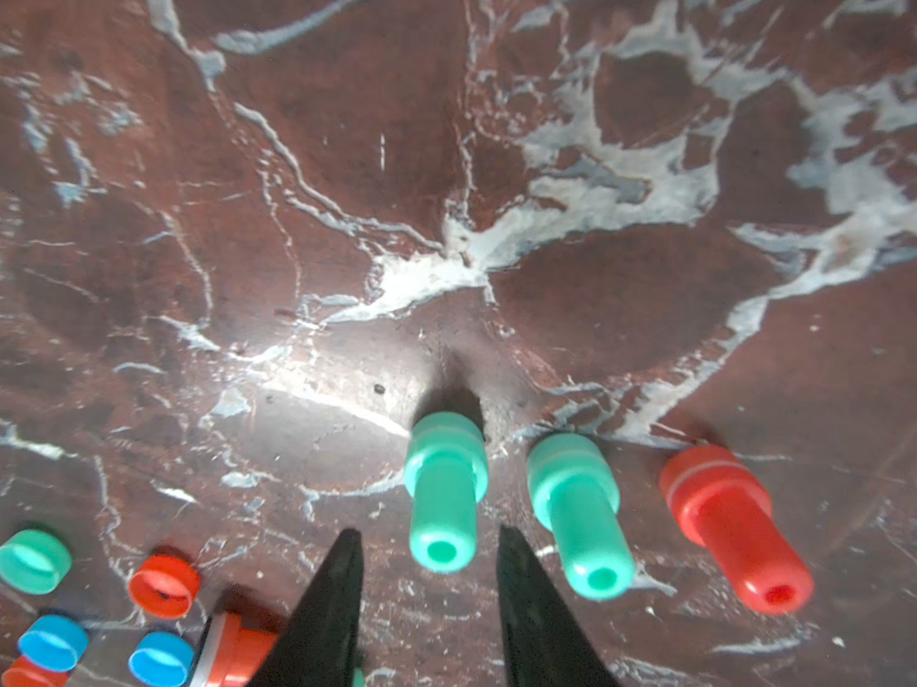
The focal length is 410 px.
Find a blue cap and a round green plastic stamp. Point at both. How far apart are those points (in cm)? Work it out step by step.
Blue cap: at (162, 657), depth ≈ 19.0 cm
Round green plastic stamp: at (32, 560), depth ≈ 17.0 cm
Offset across the image ≈ 6.7 cm
Depth offset = 19.0 − 17.0 = 2.0 cm
Total distance = √(offset across the image² + depth offset²) = √(6.7² + 2.0²) = 7.0 cm
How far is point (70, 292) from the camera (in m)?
0.131
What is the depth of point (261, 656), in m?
0.173
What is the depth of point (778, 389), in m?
0.126
